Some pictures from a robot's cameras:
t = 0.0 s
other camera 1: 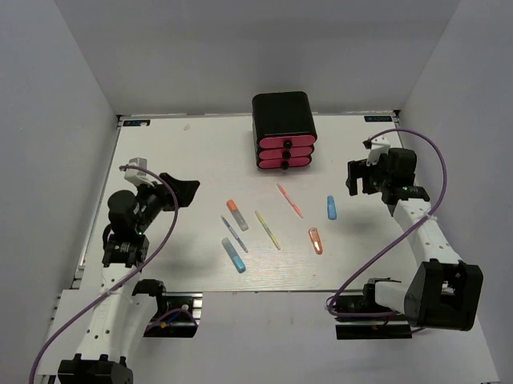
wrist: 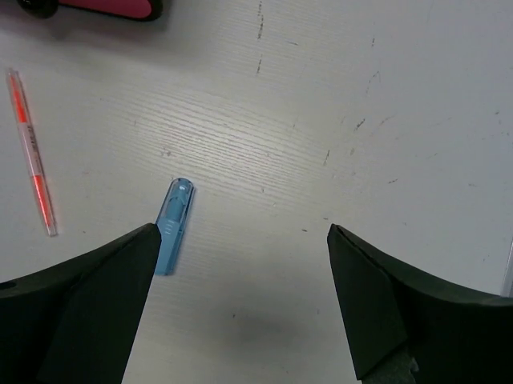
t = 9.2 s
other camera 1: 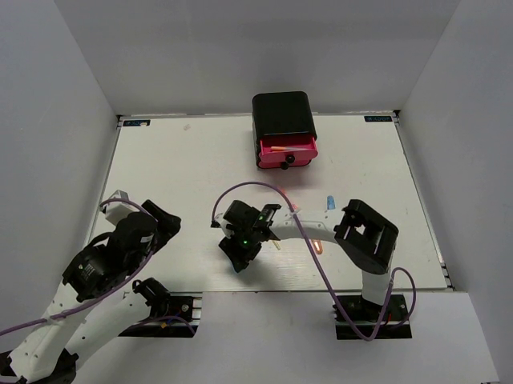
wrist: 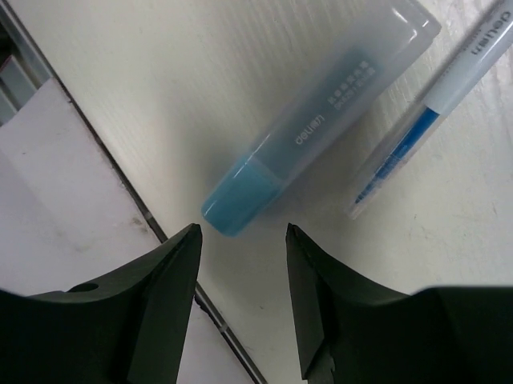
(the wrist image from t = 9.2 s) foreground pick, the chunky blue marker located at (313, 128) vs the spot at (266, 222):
The chunky blue marker located at (313, 128)
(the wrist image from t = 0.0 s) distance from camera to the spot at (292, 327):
28.0 cm
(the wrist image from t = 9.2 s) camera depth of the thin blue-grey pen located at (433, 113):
10.8 cm
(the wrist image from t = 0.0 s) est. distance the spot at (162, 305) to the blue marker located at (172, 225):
7.3 cm
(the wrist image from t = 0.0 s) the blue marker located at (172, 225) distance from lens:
26.8 cm
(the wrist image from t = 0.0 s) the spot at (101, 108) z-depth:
28.2 cm
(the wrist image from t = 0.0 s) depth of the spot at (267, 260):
28.1 cm
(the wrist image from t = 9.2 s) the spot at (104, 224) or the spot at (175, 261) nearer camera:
The spot at (175, 261)
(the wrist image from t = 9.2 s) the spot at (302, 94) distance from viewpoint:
12.1 cm
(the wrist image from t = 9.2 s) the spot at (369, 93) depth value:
10.7 cm
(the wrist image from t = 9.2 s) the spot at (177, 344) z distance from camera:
10.7 cm
